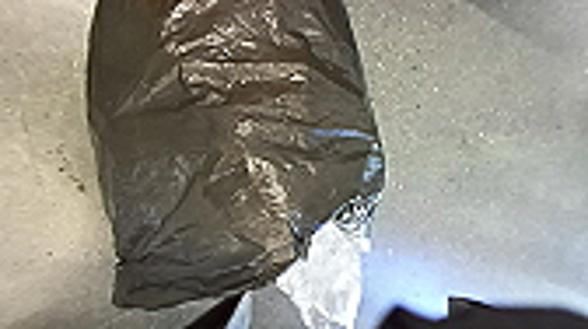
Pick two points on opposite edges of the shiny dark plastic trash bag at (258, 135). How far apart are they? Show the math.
Physical size: about 22.7 cm
Edges: (99, 158), (373, 119)
Size in pixels = sqrt((373 - 99)^2 + (158 - 119)^2) = 277 px
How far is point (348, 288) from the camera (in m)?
0.268
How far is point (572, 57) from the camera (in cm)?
86.7
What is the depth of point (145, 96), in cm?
22.1
